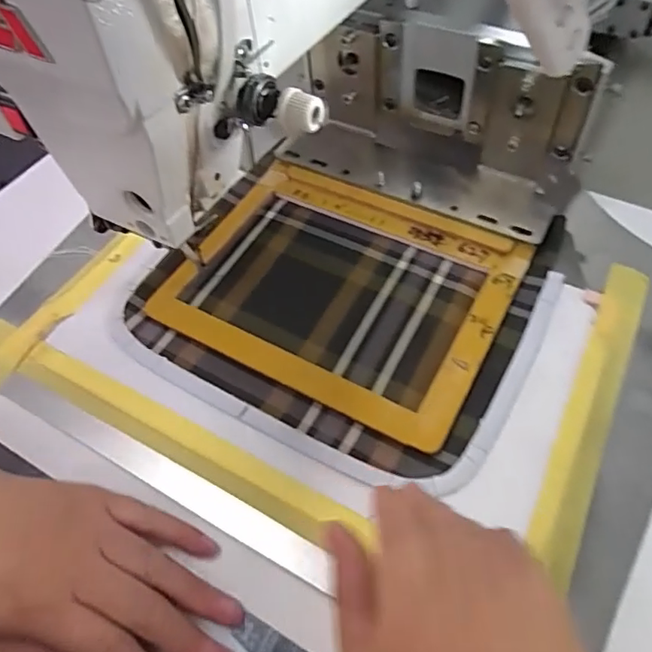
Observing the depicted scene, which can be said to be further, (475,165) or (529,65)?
(475,165)

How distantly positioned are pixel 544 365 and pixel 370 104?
24.3 centimetres

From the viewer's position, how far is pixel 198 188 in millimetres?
300

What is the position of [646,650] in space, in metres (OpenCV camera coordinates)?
(0.142, 0.143, 0.249)

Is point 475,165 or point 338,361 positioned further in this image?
point 475,165

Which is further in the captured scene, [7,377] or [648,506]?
[7,377]

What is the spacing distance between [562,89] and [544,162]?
66mm

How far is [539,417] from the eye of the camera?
317 mm

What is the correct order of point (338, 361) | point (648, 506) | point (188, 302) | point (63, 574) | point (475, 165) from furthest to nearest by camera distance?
point (475, 165) → point (188, 302) → point (338, 361) → point (648, 506) → point (63, 574)

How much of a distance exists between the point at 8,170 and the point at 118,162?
0.311 m

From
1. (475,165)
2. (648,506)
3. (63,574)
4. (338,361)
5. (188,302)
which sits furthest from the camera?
(475,165)

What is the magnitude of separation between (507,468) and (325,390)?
11.1 cm

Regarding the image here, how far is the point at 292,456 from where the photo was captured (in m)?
0.315

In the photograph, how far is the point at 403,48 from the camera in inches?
15.04

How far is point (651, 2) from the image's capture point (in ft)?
1.495

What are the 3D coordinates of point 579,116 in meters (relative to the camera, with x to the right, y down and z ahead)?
(0.165, -0.136, 0.347)

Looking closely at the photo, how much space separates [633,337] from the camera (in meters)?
0.340

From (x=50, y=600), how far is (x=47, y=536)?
2.9 cm

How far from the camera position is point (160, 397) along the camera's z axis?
344 mm

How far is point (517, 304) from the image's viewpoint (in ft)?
1.181

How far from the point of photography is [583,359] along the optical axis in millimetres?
337

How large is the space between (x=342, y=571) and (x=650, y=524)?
16.9 centimetres

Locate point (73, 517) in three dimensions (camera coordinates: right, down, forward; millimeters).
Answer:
(-121, 91, 274)
